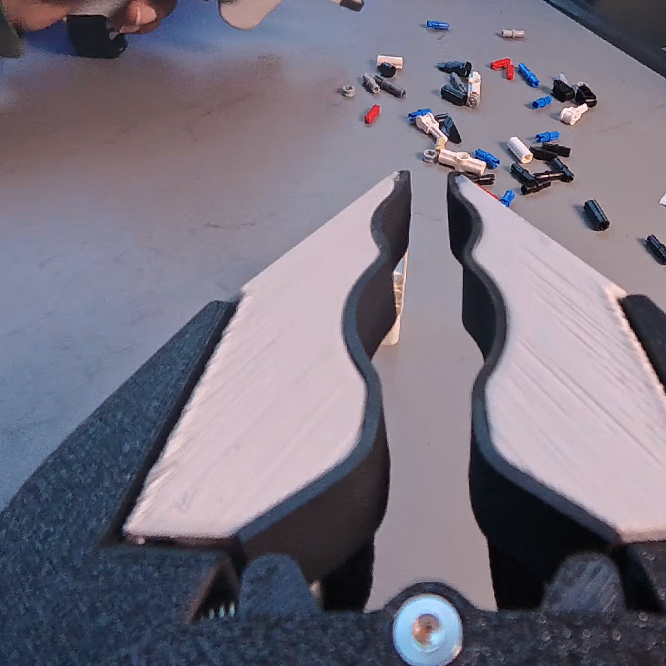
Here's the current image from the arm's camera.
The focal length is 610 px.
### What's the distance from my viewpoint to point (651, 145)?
0.313 m

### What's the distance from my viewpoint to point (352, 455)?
0.075 m

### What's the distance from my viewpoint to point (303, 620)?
0.058 m

